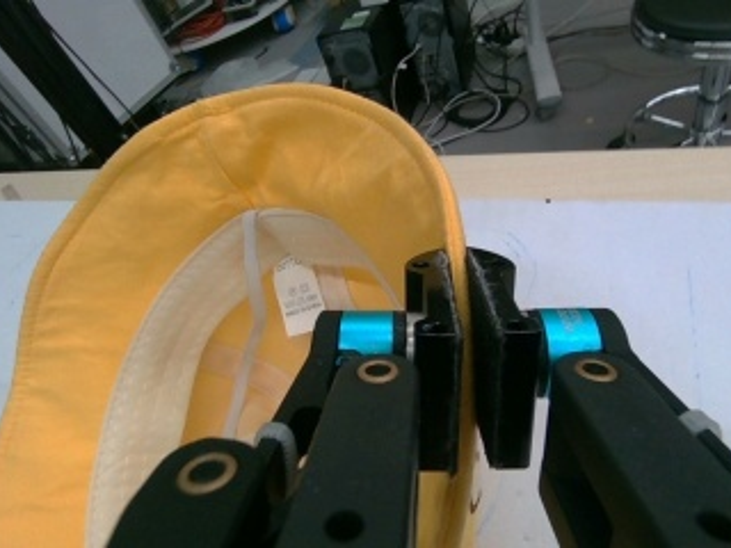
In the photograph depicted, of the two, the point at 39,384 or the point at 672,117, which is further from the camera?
the point at 672,117

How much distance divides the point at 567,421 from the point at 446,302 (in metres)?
0.03

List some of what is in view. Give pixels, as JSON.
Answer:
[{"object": "brim", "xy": [437, 215]}]

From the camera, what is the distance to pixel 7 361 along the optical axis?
0.35 m

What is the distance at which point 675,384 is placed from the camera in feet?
0.63

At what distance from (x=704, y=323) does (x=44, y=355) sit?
0.27m

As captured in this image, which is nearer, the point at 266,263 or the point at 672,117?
the point at 266,263

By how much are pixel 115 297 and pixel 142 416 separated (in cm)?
4.9

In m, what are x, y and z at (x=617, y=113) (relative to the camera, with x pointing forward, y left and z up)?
(1.363, -0.723, 0.461)

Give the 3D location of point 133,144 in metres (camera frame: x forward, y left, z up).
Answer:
(0.188, 0.084, 0.047)

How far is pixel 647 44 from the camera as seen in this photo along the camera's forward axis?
85.6 cm

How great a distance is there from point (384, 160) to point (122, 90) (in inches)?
91.95

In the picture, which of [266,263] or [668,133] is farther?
[668,133]

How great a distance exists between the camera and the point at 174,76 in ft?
7.78

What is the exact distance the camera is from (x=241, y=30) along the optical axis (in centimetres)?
252.5

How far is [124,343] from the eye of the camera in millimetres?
209

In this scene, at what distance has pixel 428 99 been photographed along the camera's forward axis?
5.428 feet

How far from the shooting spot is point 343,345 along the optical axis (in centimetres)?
8.6
